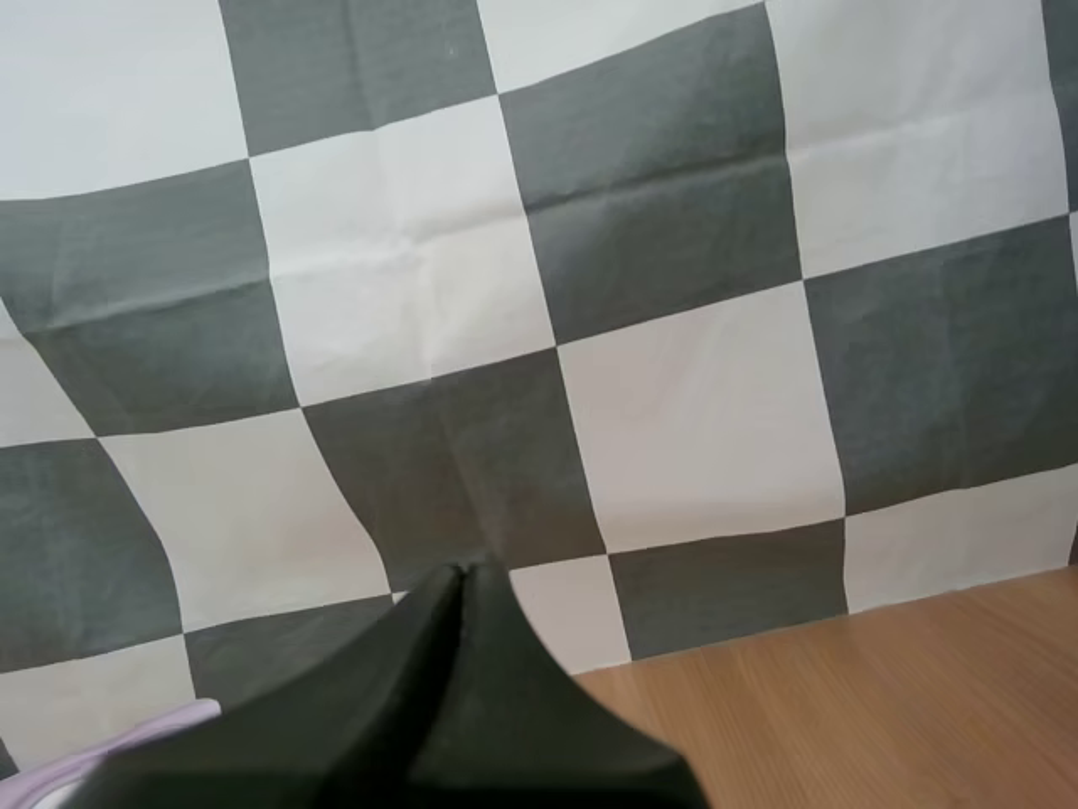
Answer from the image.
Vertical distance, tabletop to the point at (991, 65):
13.3 inches
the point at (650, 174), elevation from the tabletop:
12.6 inches
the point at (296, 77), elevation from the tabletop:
16.6 inches
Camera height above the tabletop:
10.8 inches
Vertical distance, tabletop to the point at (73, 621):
4.5 inches
